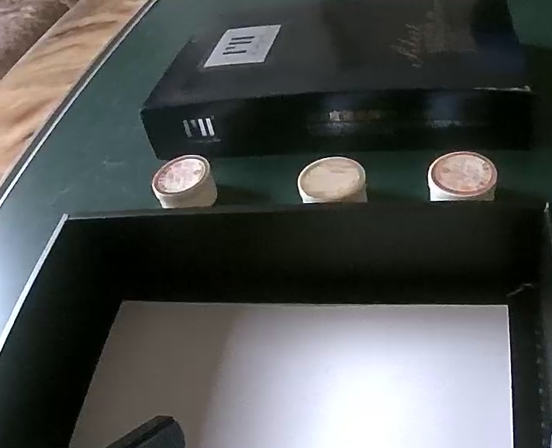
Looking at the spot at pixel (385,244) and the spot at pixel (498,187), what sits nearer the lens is the spot at pixel (385,244).
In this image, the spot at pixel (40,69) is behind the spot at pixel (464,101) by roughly 13.4 inches.
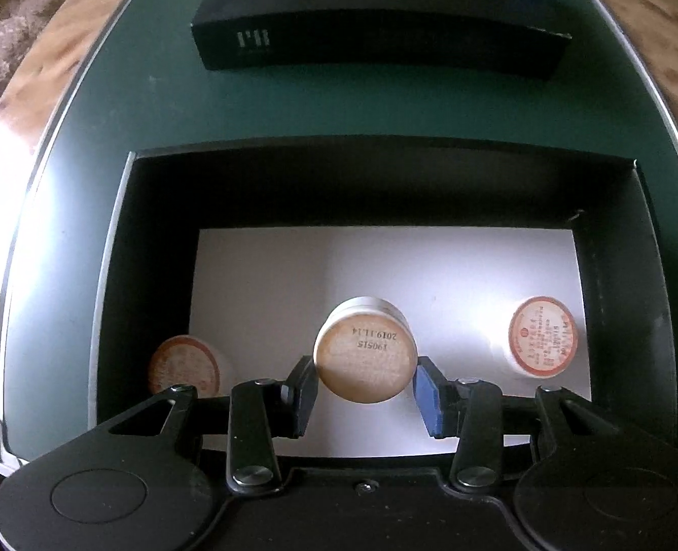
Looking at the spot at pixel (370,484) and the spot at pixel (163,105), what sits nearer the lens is the spot at pixel (370,484).
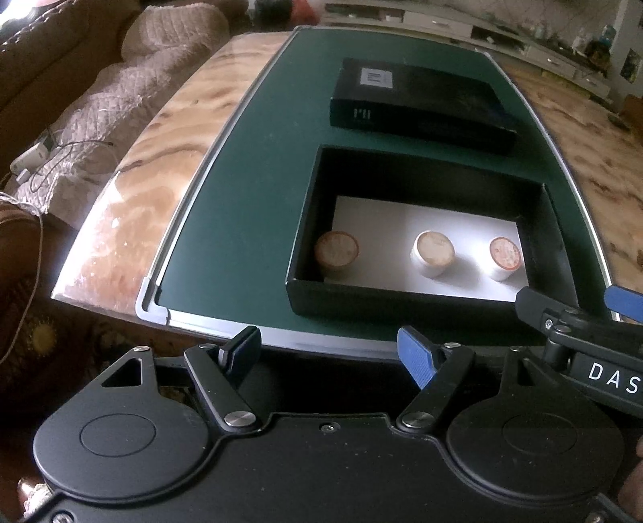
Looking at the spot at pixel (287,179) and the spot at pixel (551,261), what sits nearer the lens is the spot at pixel (551,261).
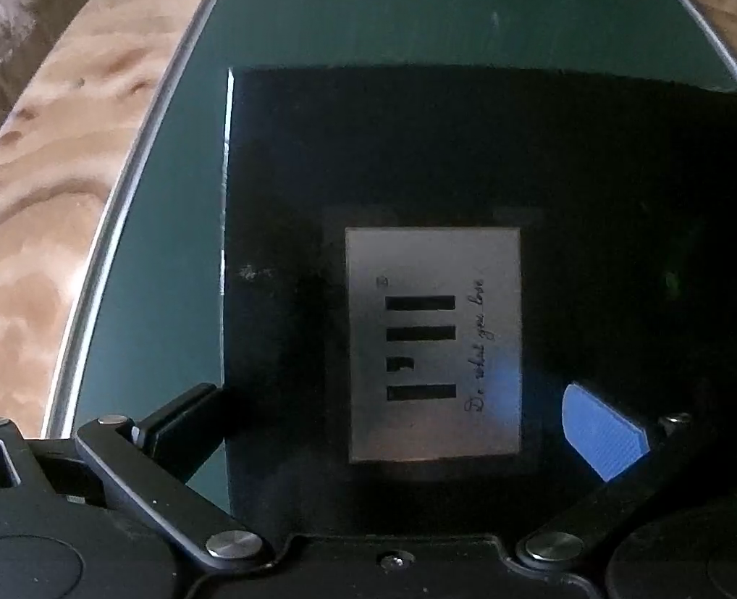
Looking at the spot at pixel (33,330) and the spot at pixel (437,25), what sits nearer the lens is the spot at pixel (33,330).
